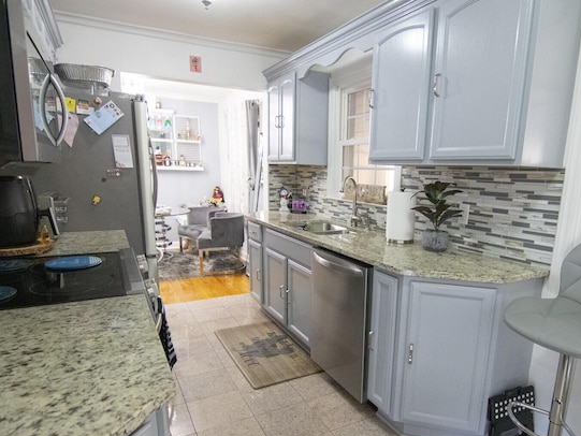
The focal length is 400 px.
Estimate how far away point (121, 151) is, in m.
2.58
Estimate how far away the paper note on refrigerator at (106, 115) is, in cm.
249.2
